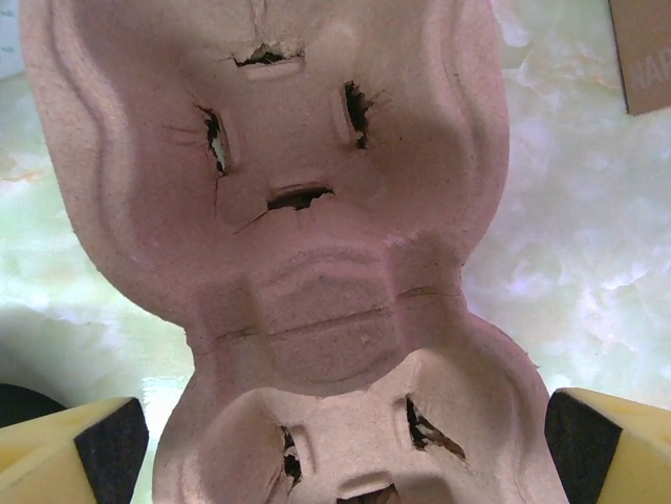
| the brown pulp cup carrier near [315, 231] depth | 99 mm |
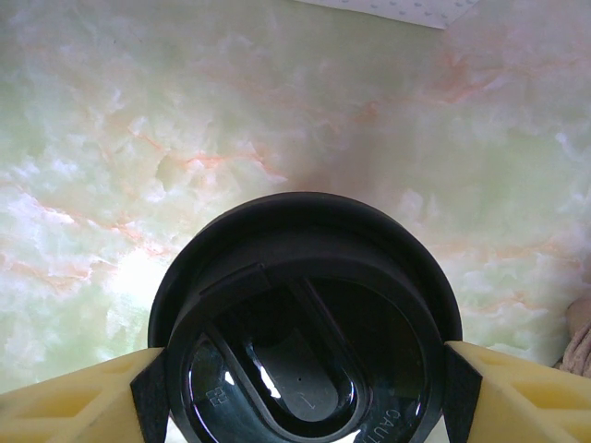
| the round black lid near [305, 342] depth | 86 mm |
